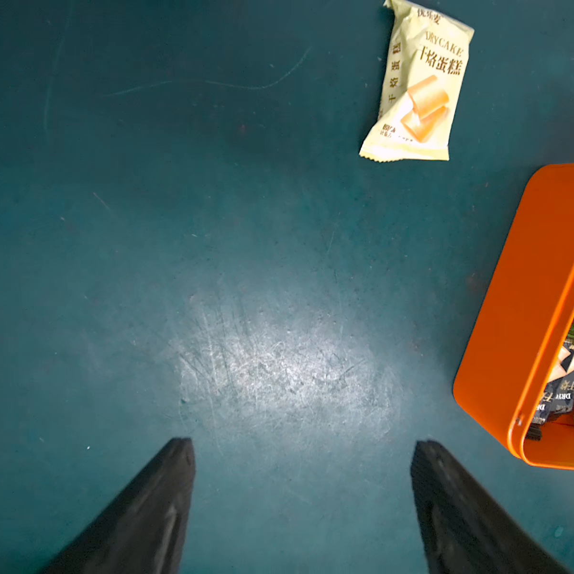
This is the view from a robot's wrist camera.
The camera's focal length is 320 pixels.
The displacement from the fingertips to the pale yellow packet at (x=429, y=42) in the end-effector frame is 65 mm to the right, 116 mm up and 141 mm forward.
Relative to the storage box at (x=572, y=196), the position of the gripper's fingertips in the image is lower.
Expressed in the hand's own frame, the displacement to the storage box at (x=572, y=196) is 159 mm to the right, 43 mm up and 129 mm forward.
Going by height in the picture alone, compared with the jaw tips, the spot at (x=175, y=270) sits higher.
